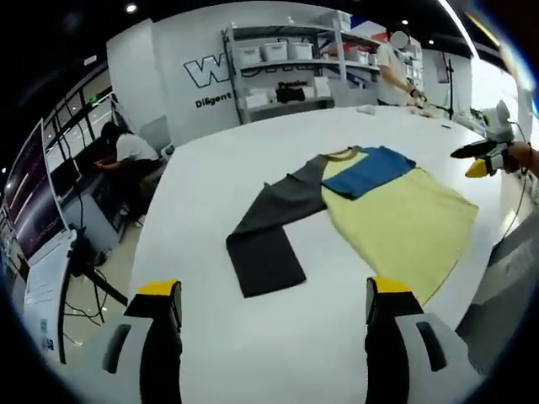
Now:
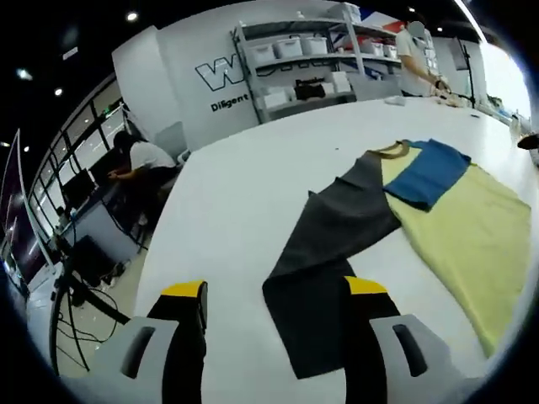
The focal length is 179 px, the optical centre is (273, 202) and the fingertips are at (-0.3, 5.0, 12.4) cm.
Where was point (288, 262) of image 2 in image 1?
[244, 226]
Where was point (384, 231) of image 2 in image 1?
[311, 211]
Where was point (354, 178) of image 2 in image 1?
[300, 175]
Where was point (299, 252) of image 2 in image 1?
[253, 220]
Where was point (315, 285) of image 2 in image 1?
[260, 240]
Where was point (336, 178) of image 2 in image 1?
[287, 174]
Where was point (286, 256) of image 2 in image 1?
[244, 222]
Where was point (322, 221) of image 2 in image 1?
[270, 202]
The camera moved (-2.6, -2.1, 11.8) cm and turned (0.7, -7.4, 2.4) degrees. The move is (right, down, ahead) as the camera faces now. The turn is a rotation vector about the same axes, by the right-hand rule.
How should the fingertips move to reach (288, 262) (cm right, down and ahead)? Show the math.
In image 1: (244, 226)
Lens distortion: too large to triangulate
Estimated depth ~ 19.5 cm
Right of the camera ~ 1.7 cm
Down from the camera ~ 6.8 cm
From the fingertips = (right, down, depth) - fingertips = (1.7, 6.8, 19.5) - (-0.3, 5.0, 12.4) = (2.0, 1.8, 7.1) cm
Between the fingers? no
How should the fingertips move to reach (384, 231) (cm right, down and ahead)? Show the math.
In image 1: (311, 211)
Lens distortion: too large to triangulate
Estimated depth ~ 19.1 cm
Right of the camera ~ 13.9 cm
Down from the camera ~ 3.7 cm
From the fingertips = (right, down, depth) - fingertips = (13.9, 3.7, 19.1) - (-0.3, 5.0, 12.4) = (14.2, -1.3, 6.7) cm
Between the fingers? no
